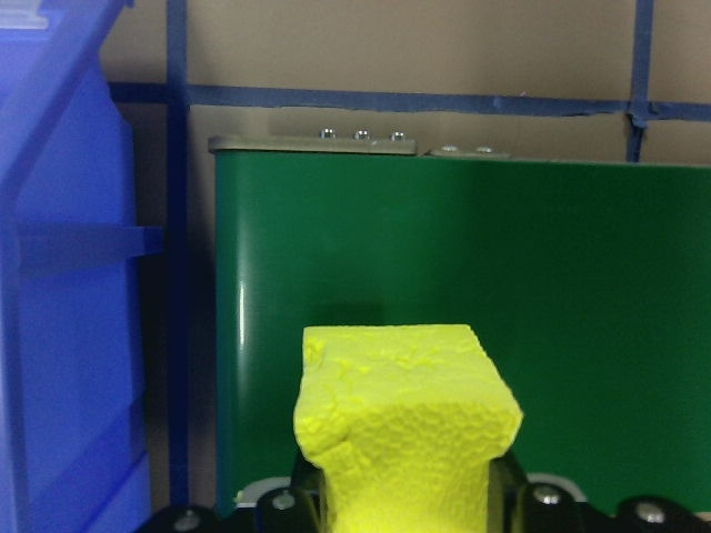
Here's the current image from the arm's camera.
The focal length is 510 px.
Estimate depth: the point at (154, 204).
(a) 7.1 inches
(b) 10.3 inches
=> (b) 10.3 inches
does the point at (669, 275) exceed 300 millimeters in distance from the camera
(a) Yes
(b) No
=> (b) No
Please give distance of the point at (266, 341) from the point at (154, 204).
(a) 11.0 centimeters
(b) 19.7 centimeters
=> (a) 11.0 centimeters
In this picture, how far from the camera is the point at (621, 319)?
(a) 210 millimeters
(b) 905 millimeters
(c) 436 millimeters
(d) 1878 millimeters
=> (a) 210 millimeters
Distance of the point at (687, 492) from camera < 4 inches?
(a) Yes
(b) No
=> (b) No
